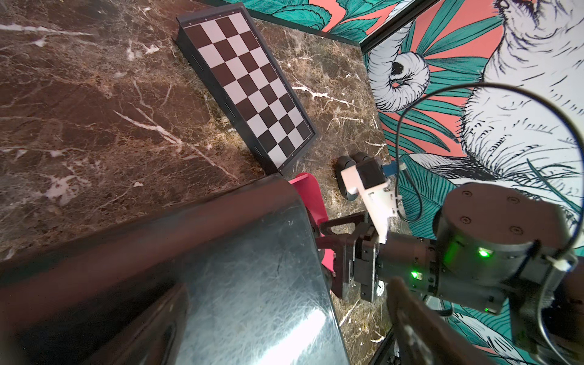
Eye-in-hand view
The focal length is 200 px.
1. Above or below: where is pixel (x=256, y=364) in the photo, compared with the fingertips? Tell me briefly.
Pixel (x=256, y=364) appears below the fingertips in the photo.
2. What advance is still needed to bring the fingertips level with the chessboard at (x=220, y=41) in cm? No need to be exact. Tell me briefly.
29 centimetres.
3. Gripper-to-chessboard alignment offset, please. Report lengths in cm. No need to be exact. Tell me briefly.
Roughly 10 centimetres to the left and 12 centimetres up.
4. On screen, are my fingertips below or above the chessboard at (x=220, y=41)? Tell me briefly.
In the frame, the fingertips are below the chessboard at (x=220, y=41).
